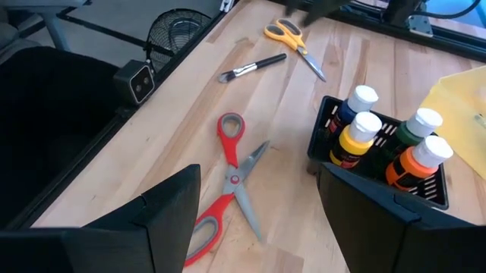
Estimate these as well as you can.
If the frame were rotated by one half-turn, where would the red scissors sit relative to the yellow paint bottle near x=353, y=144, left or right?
right

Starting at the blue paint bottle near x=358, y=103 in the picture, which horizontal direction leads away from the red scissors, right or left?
right

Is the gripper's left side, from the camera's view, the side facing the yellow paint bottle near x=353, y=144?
no

